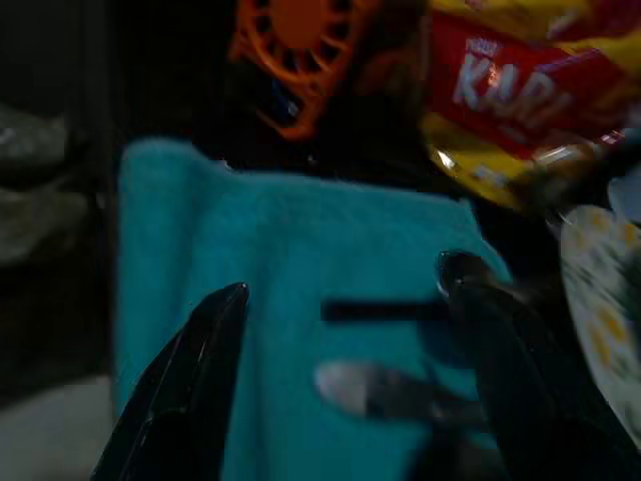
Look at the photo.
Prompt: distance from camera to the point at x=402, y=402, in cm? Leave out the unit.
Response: 13.3

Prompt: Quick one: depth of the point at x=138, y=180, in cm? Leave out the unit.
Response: 14.9

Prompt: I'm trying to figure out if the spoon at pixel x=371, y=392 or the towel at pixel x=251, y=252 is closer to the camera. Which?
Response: spoon

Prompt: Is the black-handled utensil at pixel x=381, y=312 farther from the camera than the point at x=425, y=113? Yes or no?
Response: No.

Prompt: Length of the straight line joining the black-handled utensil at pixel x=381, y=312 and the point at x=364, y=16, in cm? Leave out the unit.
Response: 12.3

